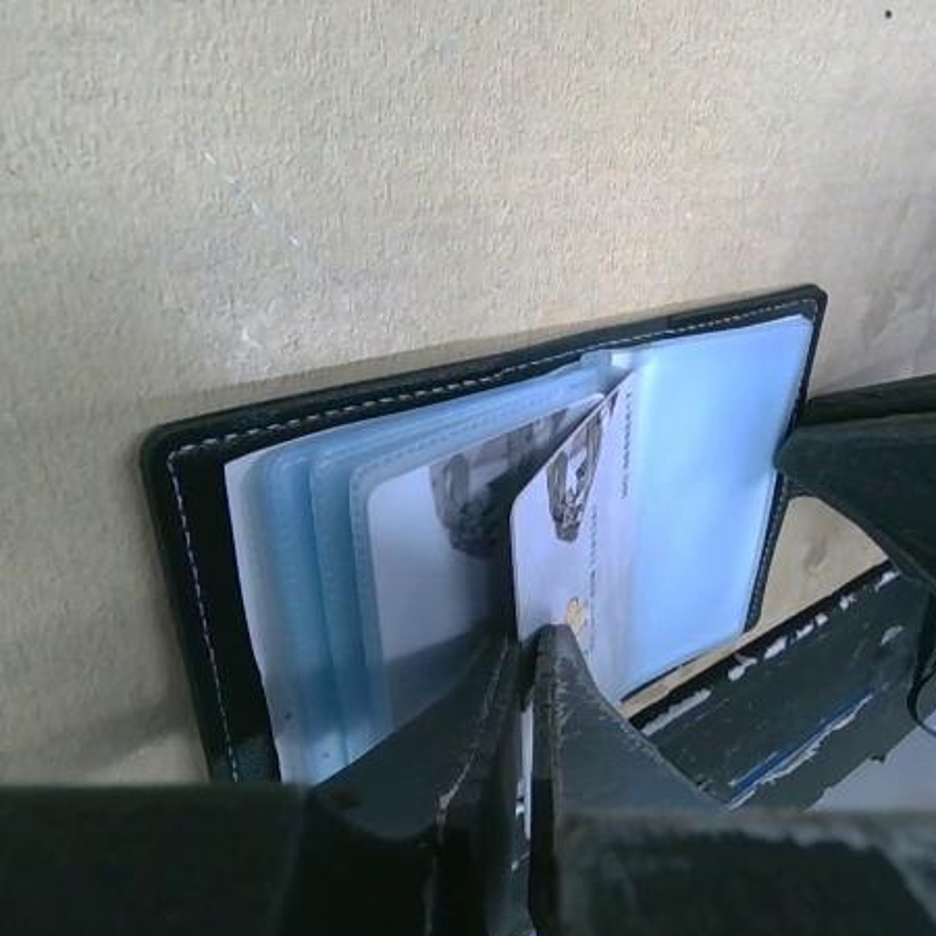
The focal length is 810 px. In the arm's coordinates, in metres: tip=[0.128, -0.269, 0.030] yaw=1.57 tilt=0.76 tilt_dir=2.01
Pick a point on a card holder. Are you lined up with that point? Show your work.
Card holder: pixel (263, 477)
Where the gripper would land if lowered vertically: (498, 615)
Offset right in the image ≈ -0.037 m
Offset up in the image ≈ 0.041 m
Image right, in the arm's axes = (cos(yaw), sin(yaw)) = (cos(1.57), sin(1.57)) = (0.001, 1.000)
Image up, in the arm's axes = (-sin(yaw), cos(yaw)) = (-1.000, 0.001)
Move = offset right * image right + offset up * image up = -0.037 * (0.001, 1.000) + 0.041 * (-1.000, 0.001) = (-0.041, -0.037) m
Target = tip + move = (0.128, -0.269) + (-0.041, -0.037) = (0.087, -0.306) m
Distance to move = sqrt((-0.041)^2 + (-0.037)^2) = 0.055 m
Lined up (within 0.02 m)? 0.055 >= 0.02, so no
